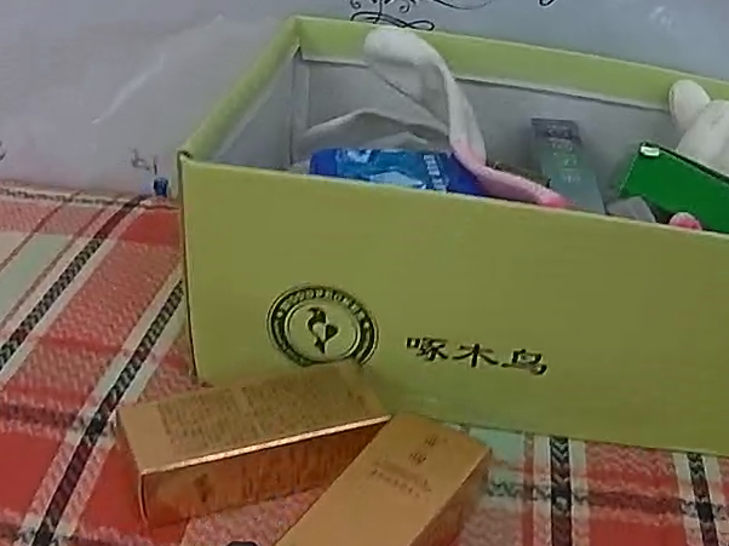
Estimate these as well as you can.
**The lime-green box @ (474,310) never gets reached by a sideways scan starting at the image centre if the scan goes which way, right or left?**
left

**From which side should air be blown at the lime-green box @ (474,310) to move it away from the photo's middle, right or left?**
left

